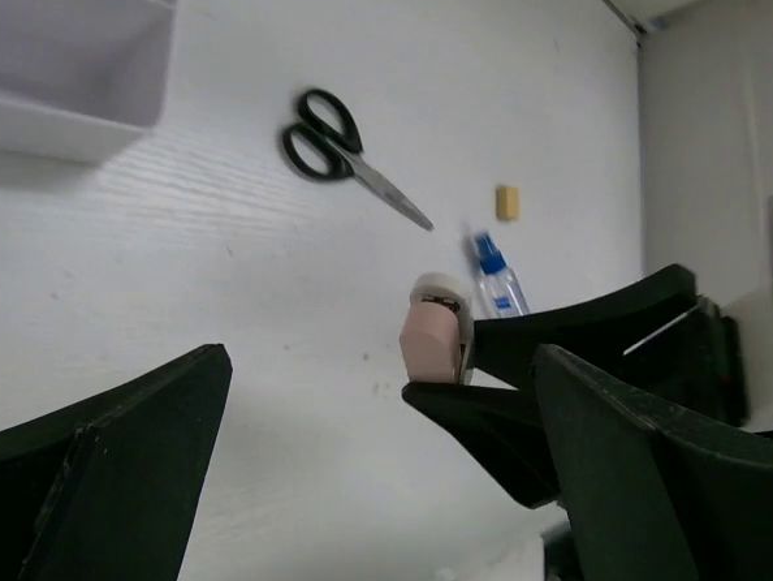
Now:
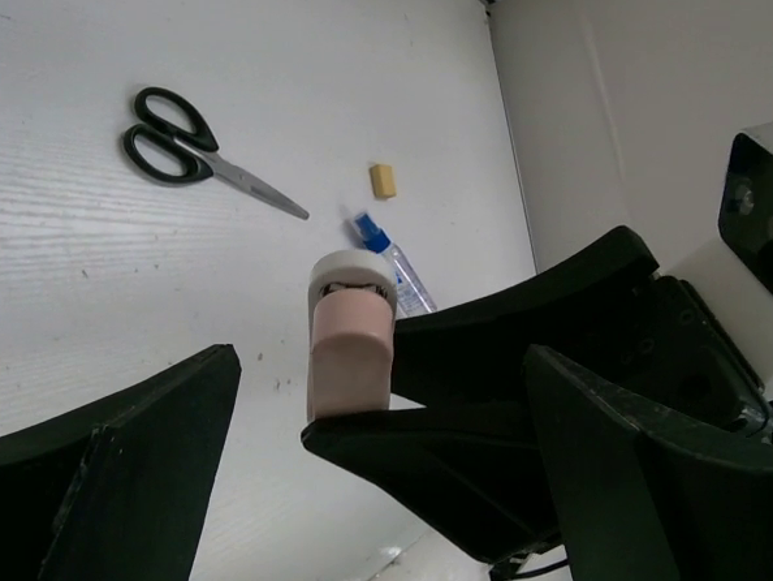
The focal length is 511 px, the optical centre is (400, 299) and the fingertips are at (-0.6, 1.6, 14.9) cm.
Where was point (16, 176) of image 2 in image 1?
[191, 156]
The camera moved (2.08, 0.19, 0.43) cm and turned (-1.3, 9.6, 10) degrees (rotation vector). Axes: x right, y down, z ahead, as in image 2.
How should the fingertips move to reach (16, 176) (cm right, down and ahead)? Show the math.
In image 1: (191, 156)
Lens distortion: small, but the shift is too small to rely on once the turn is undone
Depth ≈ 27.2 cm
Right of the camera ≈ -20.8 cm
Down from the camera ≈ -6.6 cm
Offset = (right, down, depth) − fingertips = (-20.8, -6.6, 27.2) − (-0.6, 1.6, 14.9) = (-20.2, -8.2, 12.3) cm
Between the fingers? no
